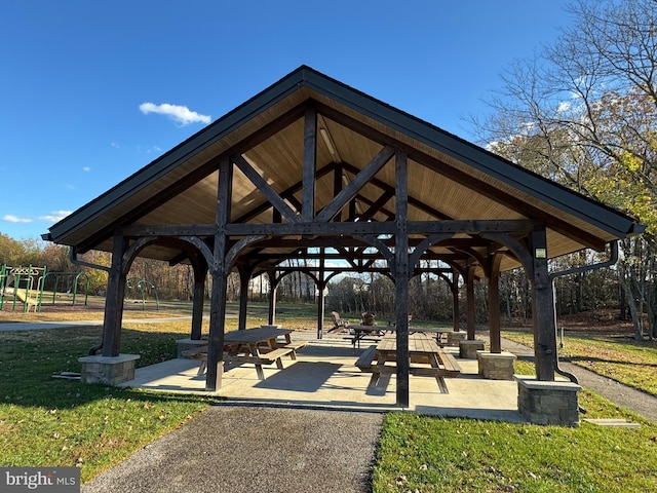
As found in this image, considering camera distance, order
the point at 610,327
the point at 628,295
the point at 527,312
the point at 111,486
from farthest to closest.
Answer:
1. the point at 527,312
2. the point at 610,327
3. the point at 628,295
4. the point at 111,486

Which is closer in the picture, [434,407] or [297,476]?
[297,476]

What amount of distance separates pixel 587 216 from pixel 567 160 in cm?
1078

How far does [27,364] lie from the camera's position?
7.16 m

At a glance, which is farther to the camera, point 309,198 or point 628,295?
point 628,295

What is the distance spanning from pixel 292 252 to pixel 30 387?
7405 mm

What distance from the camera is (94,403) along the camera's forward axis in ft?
15.7

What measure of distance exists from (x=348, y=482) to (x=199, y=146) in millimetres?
4737

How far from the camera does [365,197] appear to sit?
384 inches

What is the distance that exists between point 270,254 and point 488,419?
307 inches

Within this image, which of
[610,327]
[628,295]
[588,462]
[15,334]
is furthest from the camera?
[610,327]

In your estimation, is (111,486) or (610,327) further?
(610,327)

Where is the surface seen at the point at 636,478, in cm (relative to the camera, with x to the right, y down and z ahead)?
(277, 208, 321)

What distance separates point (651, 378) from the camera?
24.9 ft

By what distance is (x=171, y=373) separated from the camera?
6.82 metres

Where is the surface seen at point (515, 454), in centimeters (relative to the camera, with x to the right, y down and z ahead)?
(188, 209, 359)

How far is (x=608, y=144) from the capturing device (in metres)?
10.7

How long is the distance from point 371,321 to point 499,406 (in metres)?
7.67

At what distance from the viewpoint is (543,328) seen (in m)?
4.80

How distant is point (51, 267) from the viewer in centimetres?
4006

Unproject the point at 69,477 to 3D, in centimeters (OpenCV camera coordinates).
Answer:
(-215, 191, 296)

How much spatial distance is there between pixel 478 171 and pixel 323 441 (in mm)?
3814

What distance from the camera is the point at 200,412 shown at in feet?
15.4
